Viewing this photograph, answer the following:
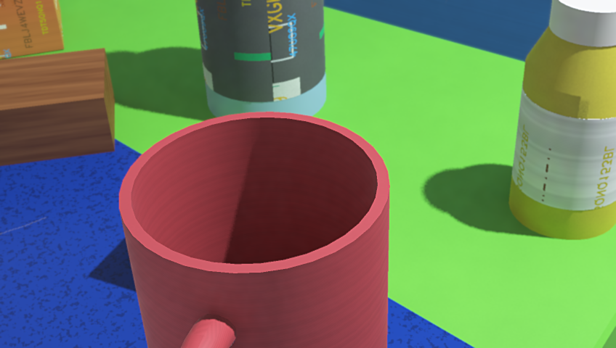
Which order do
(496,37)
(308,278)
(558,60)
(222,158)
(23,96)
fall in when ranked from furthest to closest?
1. (496,37)
2. (23,96)
3. (558,60)
4. (222,158)
5. (308,278)

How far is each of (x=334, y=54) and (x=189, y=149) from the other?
0.25 m

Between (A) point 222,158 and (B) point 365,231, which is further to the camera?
(A) point 222,158

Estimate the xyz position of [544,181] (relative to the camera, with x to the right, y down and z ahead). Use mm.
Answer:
(90, 3, 341)

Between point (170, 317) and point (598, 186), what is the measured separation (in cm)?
19.0

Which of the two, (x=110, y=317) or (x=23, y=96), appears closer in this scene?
(x=110, y=317)

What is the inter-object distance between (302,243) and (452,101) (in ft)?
0.62

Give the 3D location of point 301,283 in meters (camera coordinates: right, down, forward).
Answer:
(-0.002, 0.025, 0.202)

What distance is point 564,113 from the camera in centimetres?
32.1

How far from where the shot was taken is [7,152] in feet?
1.33

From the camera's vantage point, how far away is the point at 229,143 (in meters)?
0.25

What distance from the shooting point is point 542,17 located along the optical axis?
61.5cm

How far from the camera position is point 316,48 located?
0.42 m

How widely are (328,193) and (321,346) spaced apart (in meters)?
0.06

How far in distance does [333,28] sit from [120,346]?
0.26 metres

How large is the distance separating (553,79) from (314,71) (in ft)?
0.44

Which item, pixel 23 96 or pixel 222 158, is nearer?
pixel 222 158

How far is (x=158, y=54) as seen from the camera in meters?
0.49

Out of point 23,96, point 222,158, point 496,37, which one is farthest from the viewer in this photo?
point 496,37

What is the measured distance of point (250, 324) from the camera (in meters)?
0.21

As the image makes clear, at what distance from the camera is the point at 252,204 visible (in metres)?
0.27

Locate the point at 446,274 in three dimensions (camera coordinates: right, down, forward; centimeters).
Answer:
(5.2, 3.8, 33.8)

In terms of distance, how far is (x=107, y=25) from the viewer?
1.720 ft
